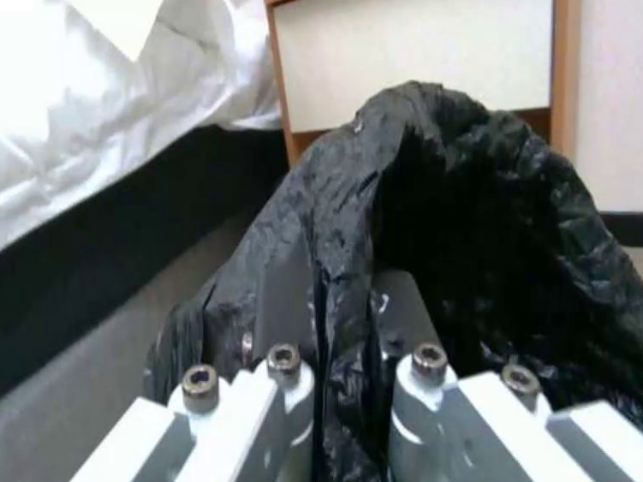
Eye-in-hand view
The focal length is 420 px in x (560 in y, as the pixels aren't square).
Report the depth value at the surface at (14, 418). Close to 42.3 centimeters.
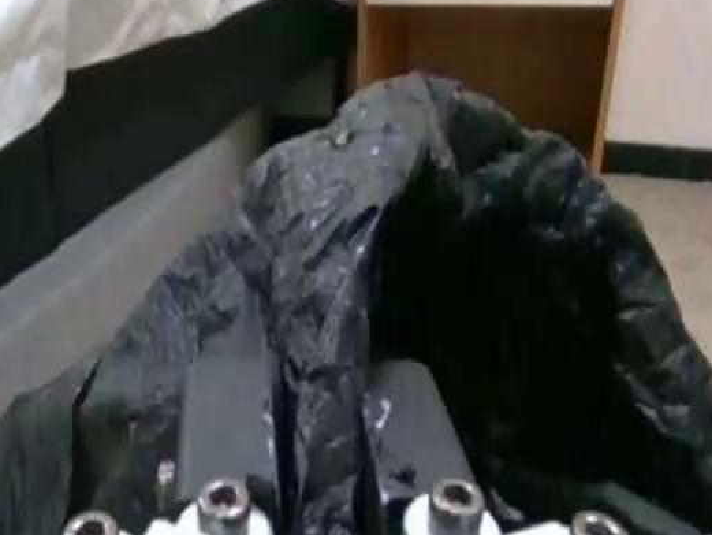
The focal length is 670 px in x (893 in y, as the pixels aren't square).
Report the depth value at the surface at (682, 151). Close to 144.8 centimeters.
